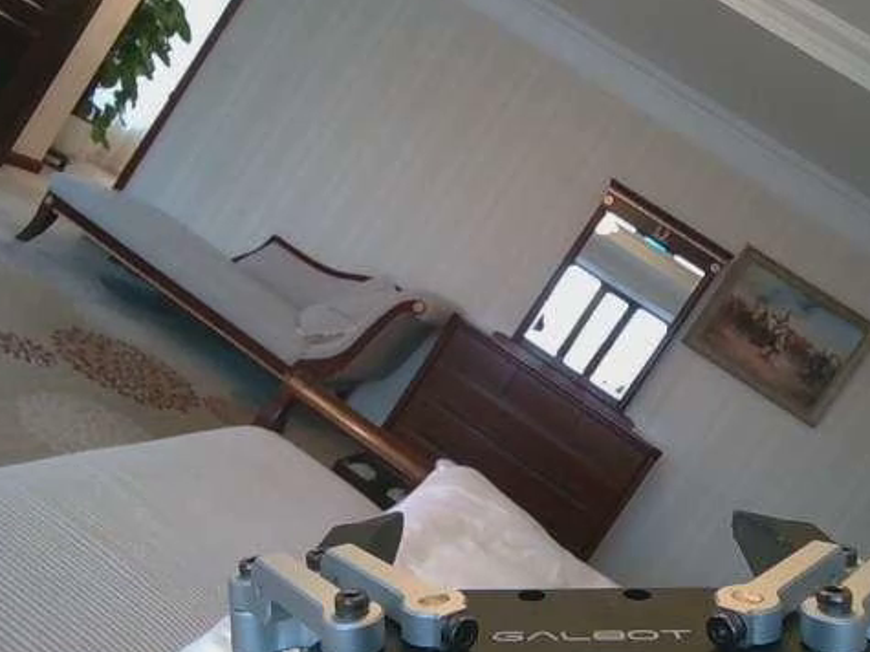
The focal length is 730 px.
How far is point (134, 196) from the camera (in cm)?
407.5
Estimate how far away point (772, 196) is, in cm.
371.9
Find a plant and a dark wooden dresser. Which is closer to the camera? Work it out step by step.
Plant: pixel (154, 22), depth: about 478.7 cm
Dark wooden dresser: pixel (484, 405), depth: about 338.9 cm
Comparison: 338.9 < 478.7
Answer: dark wooden dresser
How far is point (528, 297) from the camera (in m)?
3.84
